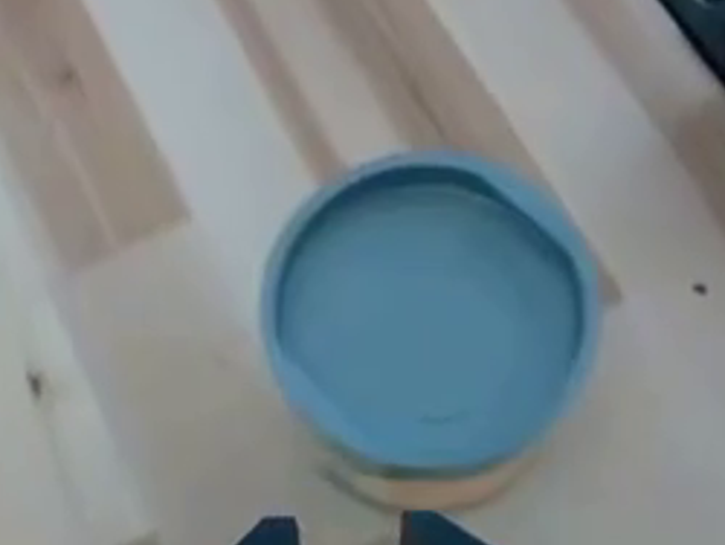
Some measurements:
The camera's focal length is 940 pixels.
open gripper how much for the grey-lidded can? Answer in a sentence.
The real width of the grey-lidded can is roughly 64 mm.
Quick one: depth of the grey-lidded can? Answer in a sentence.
The distance between the lens and the grey-lidded can is 186 mm.
